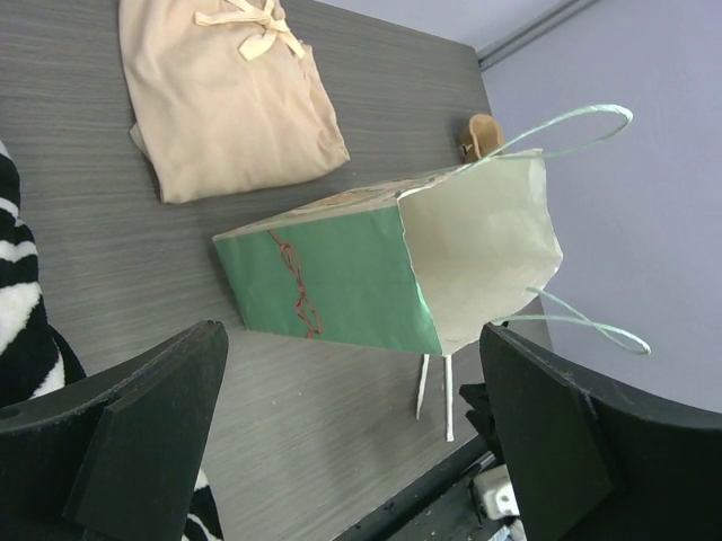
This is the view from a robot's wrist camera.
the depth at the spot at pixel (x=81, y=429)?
around 71 mm
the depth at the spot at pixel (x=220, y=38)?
around 496 mm
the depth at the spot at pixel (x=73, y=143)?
around 412 mm
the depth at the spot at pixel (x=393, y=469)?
around 582 mm
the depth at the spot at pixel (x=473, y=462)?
around 697 mm
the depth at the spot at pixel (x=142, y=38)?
around 454 mm
